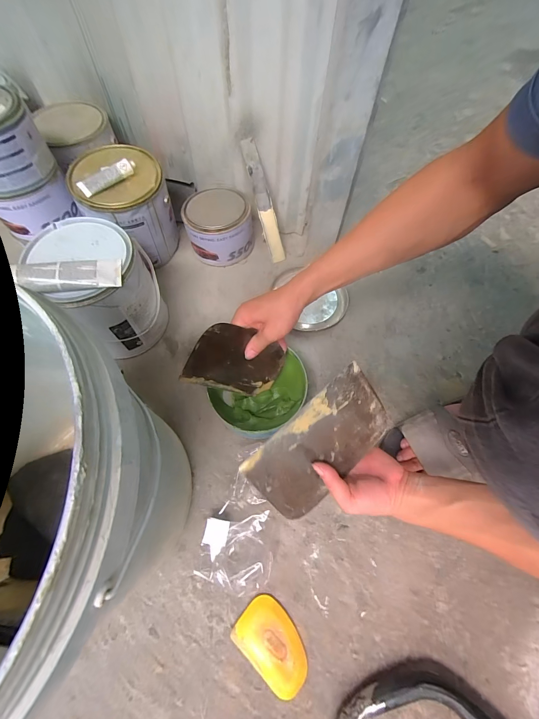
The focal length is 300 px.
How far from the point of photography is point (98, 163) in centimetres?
52.5

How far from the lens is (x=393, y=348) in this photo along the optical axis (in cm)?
56.5

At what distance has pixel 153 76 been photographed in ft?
1.753

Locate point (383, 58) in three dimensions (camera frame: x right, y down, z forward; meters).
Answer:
(0.136, -0.360, 0.360)

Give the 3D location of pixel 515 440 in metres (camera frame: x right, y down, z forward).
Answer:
(0.112, 0.037, 0.137)

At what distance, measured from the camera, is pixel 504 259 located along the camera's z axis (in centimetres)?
66.6

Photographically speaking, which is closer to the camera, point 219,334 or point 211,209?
point 219,334

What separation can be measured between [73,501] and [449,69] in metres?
1.562

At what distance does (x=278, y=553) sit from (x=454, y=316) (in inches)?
21.08

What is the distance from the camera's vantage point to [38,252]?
0.425 m

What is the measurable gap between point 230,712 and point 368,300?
2.109ft

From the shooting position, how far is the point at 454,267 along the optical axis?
25.43 inches

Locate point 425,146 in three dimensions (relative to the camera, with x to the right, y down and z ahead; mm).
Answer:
(433, -593, 837)

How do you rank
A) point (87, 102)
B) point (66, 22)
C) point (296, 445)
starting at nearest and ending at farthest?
point (296, 445), point (66, 22), point (87, 102)

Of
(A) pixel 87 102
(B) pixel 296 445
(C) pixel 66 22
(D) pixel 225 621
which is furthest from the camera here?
(A) pixel 87 102

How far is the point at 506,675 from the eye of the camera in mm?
379

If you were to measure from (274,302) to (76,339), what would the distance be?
259 mm

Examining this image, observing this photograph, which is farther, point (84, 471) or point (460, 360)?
point (460, 360)

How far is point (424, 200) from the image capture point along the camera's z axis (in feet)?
1.080

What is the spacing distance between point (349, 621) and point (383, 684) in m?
0.065

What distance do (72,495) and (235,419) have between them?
35.2 centimetres

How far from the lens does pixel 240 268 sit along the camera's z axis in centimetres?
63.6

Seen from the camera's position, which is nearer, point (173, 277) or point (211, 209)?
point (211, 209)
